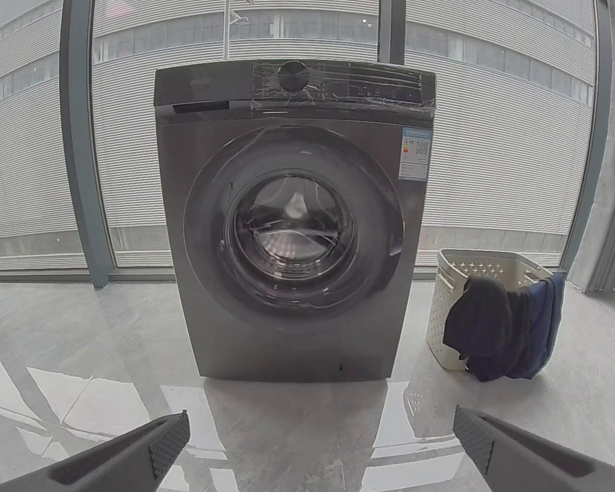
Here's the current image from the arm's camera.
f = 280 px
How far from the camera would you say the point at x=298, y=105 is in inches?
20.6 in
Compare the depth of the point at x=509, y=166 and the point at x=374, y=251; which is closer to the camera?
the point at x=374, y=251
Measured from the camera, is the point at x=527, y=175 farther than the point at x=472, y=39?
yes
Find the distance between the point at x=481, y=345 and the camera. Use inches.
26.5 in
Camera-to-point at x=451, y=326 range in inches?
28.0 in
